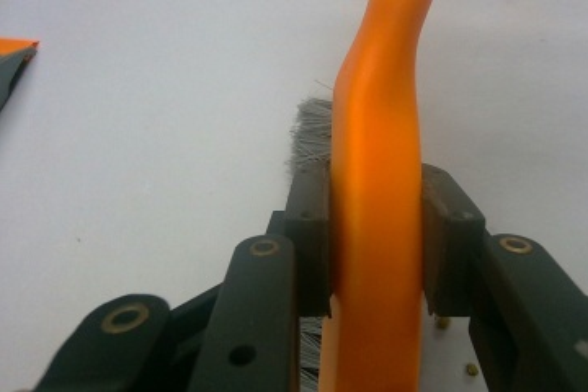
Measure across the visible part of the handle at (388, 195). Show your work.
Actual size ≈ 2.2 cm
Edges: (330, 194), (420, 197)
Apparent size = √((420 - 330)² + (197 - 194)²) = 90 px
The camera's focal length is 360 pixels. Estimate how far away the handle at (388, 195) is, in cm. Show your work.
Depth = focal length × actual size / apparent size = 360 × 2.2 / 90 = 8.8 cm
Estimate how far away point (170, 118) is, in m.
0.185
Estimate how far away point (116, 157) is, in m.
0.188
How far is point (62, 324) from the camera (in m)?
0.169
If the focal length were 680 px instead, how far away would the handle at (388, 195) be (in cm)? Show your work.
Depth = focal length × actual size / apparent size = 680 × 2.2 / 90 = 16.6 cm
